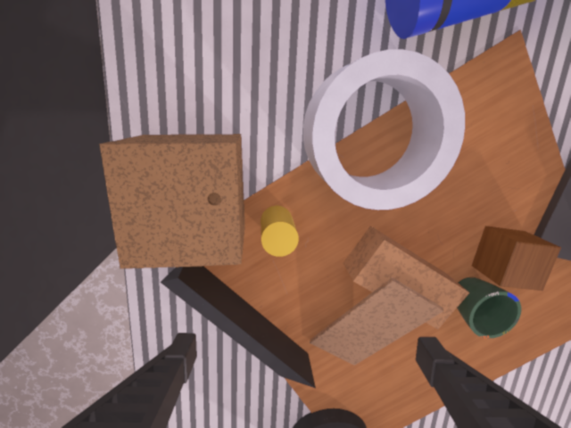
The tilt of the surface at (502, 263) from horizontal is 90°.
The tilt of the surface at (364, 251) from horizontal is 90°.
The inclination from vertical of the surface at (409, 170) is 0°.
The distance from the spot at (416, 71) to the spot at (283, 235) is 14 centimeters.
